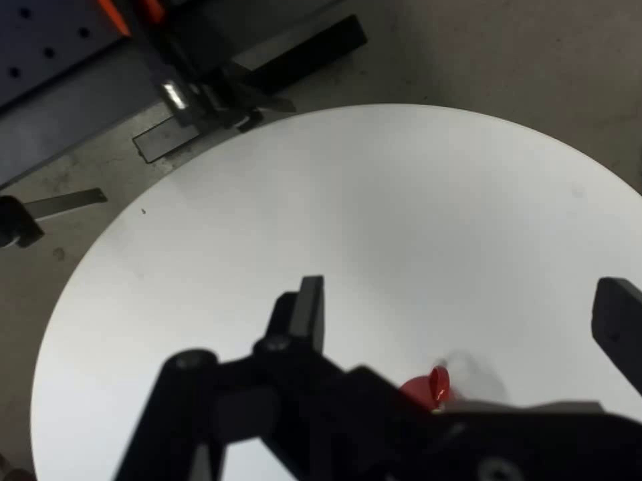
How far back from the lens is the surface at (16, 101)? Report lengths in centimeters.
roughly 39.6 cm

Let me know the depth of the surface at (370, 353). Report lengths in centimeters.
roughly 61.8 cm

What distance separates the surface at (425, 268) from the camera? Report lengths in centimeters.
roughly 58.9 cm

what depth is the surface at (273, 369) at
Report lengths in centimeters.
roughly 11.1 cm

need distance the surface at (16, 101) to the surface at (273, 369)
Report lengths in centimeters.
roughly 38.4 cm

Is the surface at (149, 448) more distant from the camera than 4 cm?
yes

